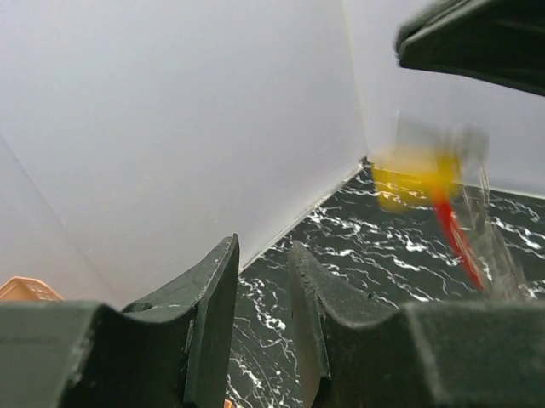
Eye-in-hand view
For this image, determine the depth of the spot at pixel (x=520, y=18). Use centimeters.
Somewhere near 11.9 cm.

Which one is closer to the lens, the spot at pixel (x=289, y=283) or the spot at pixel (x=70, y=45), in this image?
That would be the spot at pixel (x=70, y=45).

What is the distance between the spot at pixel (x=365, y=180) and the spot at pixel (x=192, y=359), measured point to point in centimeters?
It comes to 91.3 cm.

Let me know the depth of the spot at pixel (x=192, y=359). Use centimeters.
The spot at pixel (x=192, y=359) sits about 6.7 cm away.

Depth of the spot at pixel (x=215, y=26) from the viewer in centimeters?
Roughly 65.6 cm from the viewpoint.

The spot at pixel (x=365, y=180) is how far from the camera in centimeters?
About 92.6 cm.

